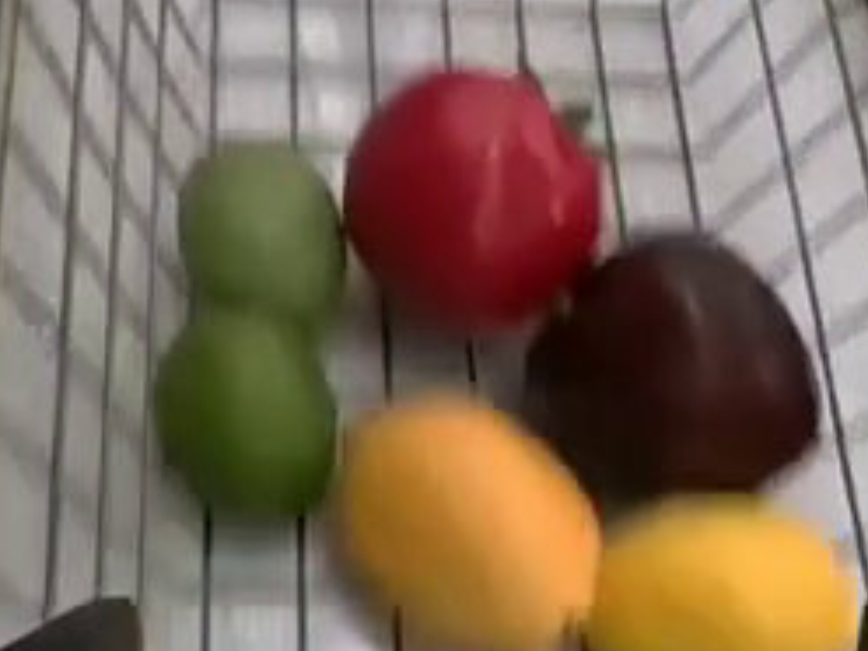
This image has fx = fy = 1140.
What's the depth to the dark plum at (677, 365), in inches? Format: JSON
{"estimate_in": 10.8}
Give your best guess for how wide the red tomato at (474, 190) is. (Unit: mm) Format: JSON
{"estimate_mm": 68}
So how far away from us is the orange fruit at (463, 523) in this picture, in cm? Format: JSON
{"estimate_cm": 26.5}
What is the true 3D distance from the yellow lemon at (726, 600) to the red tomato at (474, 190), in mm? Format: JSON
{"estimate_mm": 116}
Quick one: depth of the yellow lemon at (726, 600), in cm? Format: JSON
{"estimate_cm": 26.6}
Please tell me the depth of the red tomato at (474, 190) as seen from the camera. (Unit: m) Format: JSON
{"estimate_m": 0.281}
